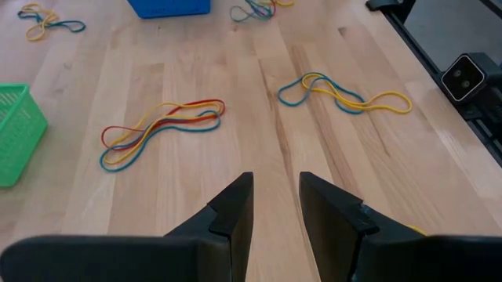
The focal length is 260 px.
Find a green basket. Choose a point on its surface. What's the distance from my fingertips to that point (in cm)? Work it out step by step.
Where the fingertips would meet: at (276, 188), depth ≈ 11.0 cm
Green basket: at (23, 121), depth ≈ 27.9 cm
Ahead = object depth − fingertip depth = 27.9 − 11.0 = 16.9 cm
Right of the fingertips ≈ -26.5 cm
Down from the fingertips ≈ -4.4 cm
Straight-line distance = √(ahead² + right² + down²) = √(16.9² + (-26.5)² + (-4.4)²) = 31.7 cm
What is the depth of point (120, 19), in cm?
45.0
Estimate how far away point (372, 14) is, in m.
0.436
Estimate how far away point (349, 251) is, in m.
0.063
